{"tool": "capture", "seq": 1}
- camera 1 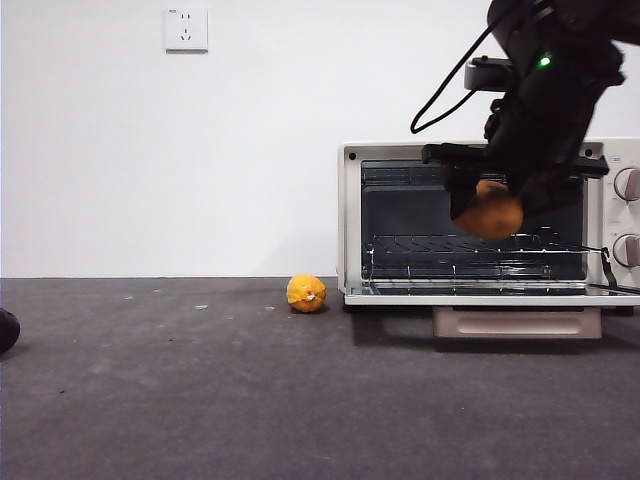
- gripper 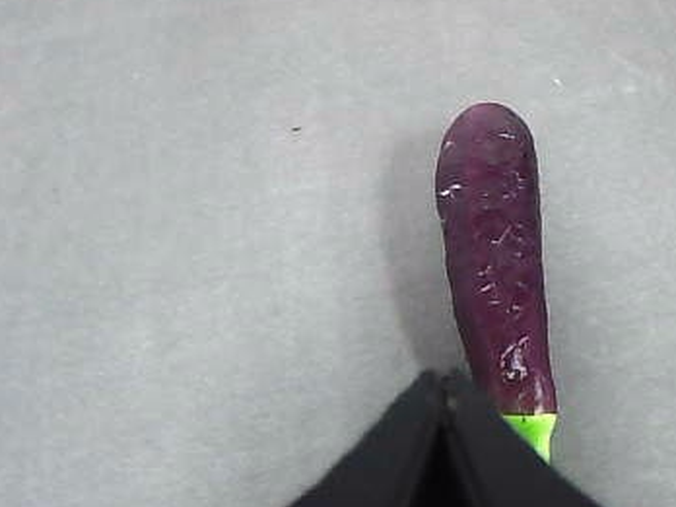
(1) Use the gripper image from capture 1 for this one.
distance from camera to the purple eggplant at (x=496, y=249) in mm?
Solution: 333mm
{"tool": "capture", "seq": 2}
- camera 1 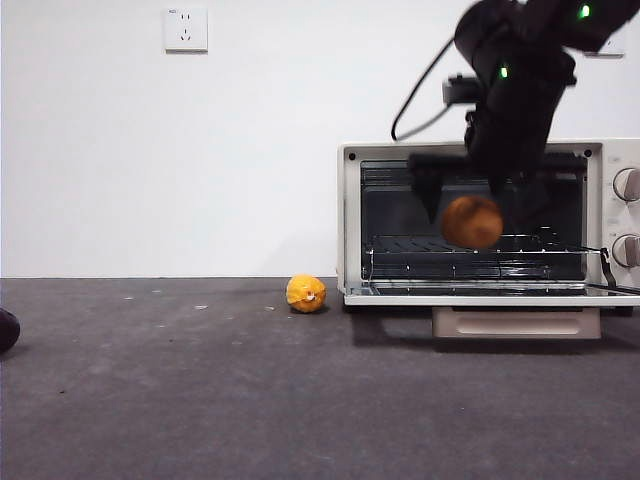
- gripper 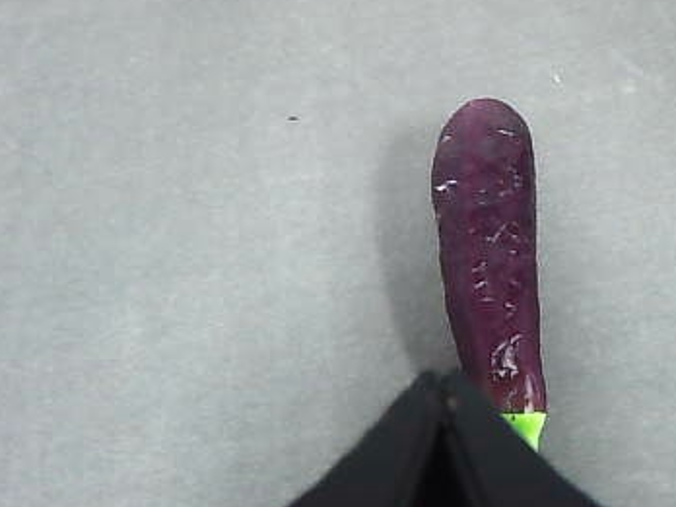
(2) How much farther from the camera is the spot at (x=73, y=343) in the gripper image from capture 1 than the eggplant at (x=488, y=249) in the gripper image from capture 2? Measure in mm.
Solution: 69mm
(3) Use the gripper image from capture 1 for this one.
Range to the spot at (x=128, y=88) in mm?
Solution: 472mm
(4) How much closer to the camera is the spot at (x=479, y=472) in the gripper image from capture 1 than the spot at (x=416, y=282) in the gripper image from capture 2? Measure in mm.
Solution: 283mm
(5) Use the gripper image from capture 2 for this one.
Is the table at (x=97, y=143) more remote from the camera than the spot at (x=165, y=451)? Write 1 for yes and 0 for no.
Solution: 1
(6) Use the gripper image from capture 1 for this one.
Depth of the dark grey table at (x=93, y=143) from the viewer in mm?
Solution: 457mm
